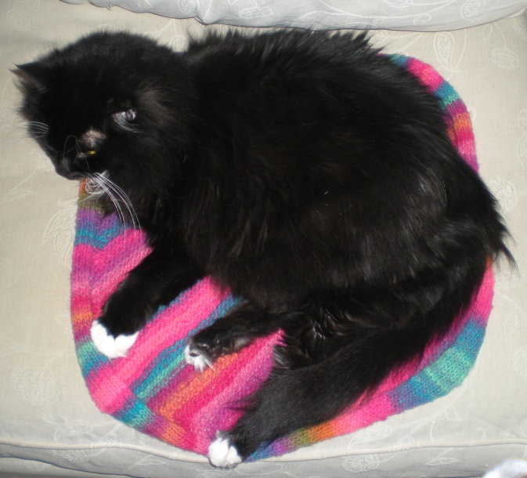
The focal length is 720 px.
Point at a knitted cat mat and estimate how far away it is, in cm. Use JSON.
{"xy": [237, 375], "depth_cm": 72.7}
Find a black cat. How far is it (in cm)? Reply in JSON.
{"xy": [272, 204], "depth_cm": 68.5}
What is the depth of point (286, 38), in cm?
72.9
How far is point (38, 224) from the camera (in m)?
0.762
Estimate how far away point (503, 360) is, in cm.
71.1
